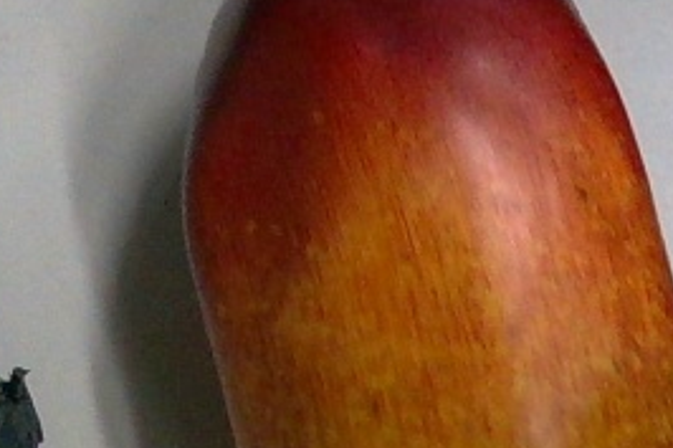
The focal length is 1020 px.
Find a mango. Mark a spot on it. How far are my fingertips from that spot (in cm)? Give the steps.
Where the fingertips would meet: at (441, 392), depth ≈ 10.0 cm
Mango: at (438, 289), depth ≈ 10.9 cm
Ahead = object depth - fingertip depth = 10.9 - 10.0 = 0.9 cm
Right of the fingertips ≈ 0.0 cm
Down from the fingertips ≈ -0.9 cm
Distance = √(ahead² + right² + down²) = √(0.9² + 0.0² + (-0.9)²) = 1.3 cm
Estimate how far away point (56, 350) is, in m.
0.166
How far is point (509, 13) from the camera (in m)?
0.125
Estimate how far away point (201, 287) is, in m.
0.125
